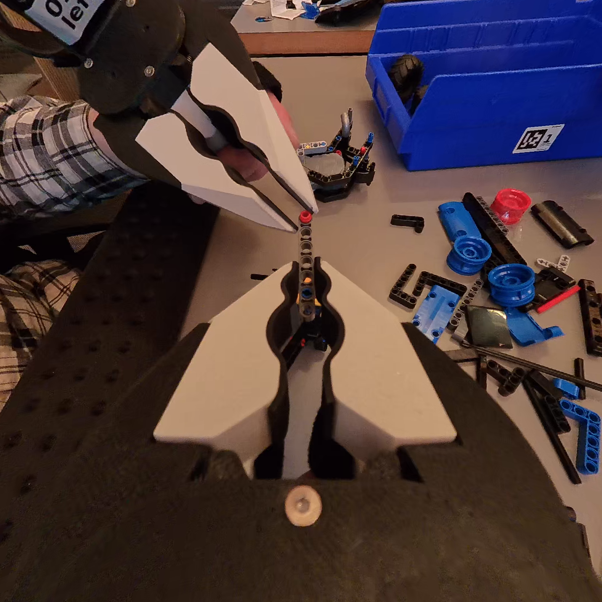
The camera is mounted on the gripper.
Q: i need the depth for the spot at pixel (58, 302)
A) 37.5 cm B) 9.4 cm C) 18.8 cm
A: A
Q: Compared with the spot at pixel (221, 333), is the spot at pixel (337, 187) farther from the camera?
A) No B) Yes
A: B
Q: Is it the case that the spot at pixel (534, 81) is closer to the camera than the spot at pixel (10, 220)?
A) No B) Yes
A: B
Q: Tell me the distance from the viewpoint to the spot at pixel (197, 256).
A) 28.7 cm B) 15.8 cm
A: A
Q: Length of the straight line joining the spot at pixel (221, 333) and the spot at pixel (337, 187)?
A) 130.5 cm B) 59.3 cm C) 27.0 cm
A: C
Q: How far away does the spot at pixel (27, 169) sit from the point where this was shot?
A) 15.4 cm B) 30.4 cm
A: B
